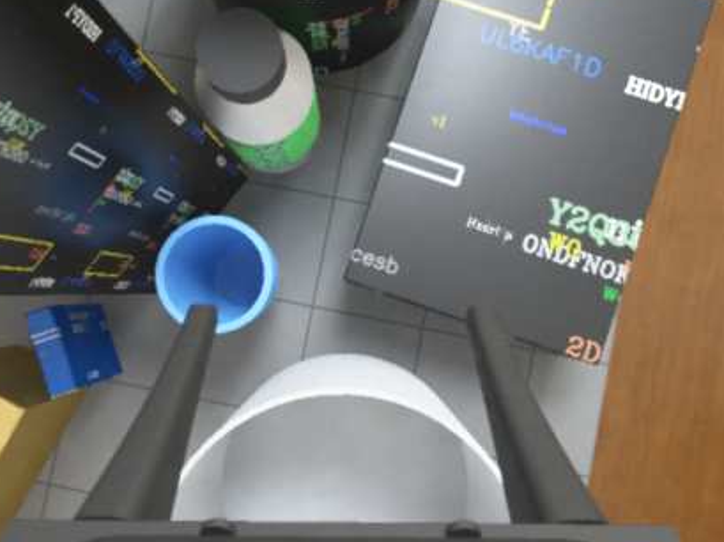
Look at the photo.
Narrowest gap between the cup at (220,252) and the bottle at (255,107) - 1.2 in
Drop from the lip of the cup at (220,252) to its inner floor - 2.6 in
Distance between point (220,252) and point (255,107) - 3.6 in
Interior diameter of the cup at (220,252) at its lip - 1.6 in
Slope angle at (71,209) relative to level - 90 deg
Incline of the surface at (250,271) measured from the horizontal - 0 deg
